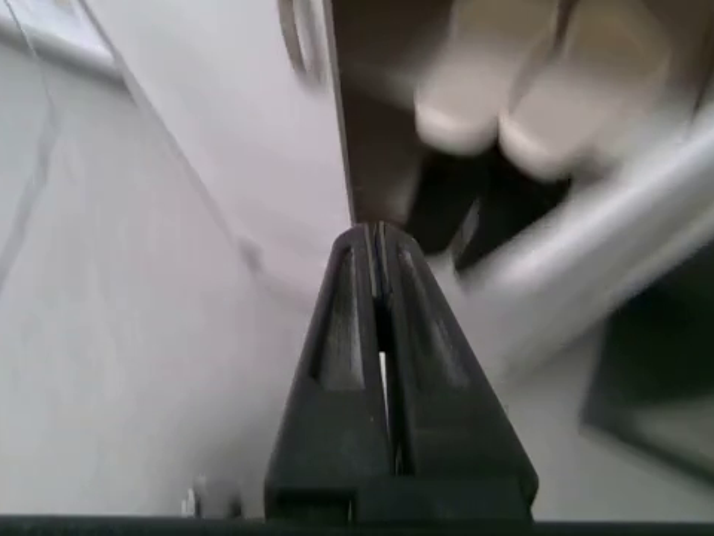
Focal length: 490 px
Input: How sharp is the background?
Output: Blurry and out of focus.
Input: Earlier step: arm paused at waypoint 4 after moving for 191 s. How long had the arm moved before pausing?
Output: The arm had moved for 191 s before pausing.
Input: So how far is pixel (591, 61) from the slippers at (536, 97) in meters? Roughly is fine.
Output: I get 0.06 m.
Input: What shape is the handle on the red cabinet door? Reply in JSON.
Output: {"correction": "The cabinet door is white, not red.", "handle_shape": "curved"}
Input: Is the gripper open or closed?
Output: The gripper is closed, or very nearly so.
